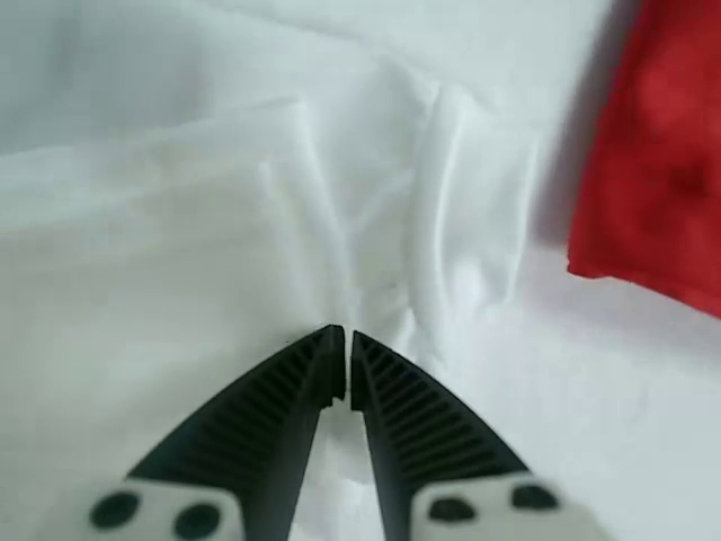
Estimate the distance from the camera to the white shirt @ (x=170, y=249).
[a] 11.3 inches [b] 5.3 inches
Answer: b
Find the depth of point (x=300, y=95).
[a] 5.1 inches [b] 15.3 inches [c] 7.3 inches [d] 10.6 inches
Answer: a
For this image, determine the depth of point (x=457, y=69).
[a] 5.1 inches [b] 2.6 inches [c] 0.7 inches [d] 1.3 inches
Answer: a
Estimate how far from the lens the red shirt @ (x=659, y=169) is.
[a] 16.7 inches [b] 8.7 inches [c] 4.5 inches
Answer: c
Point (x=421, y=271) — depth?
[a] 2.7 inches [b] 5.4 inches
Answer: b
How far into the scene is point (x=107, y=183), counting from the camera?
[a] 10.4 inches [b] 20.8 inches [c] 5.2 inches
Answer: c
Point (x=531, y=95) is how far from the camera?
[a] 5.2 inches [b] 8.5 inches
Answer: a
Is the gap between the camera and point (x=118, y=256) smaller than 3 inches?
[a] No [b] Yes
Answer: a
